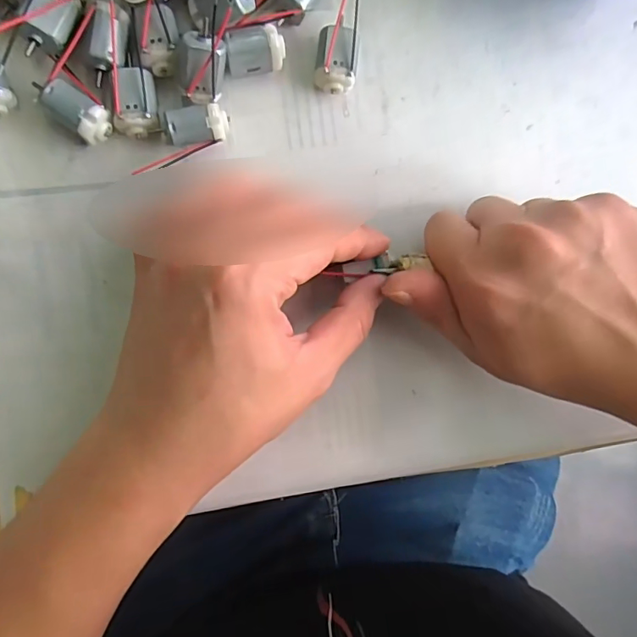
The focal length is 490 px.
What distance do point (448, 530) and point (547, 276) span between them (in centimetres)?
27.4

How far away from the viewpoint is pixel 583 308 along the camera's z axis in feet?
0.630

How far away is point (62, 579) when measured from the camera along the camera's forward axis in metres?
0.181

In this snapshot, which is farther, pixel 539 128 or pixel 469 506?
pixel 469 506

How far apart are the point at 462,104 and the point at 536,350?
134mm

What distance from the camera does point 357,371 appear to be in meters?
0.248

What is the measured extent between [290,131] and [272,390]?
0.433 ft

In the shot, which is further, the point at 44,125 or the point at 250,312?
the point at 44,125

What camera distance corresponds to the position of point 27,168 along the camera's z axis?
0.737 ft

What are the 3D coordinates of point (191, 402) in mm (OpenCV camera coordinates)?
(-45, 30, 175)

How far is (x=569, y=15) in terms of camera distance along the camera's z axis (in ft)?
0.851

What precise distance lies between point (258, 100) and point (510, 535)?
0.379 metres

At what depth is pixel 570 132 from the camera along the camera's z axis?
0.263 m

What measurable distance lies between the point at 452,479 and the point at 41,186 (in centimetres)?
34.8

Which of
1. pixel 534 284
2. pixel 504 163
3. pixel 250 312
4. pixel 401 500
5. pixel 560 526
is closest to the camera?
pixel 250 312

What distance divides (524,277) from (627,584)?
4.350 feet

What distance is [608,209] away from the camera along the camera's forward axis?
202 mm

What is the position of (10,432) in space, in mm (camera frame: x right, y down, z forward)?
(-141, 52, 227)

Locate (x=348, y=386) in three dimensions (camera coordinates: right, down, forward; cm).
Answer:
(1.5, 3.4, 24.9)

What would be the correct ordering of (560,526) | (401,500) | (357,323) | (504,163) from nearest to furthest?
(357,323)
(504,163)
(401,500)
(560,526)

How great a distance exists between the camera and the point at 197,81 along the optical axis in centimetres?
21.9

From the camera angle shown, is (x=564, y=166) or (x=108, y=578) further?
(x=564, y=166)

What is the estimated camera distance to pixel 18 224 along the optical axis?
22.6 centimetres
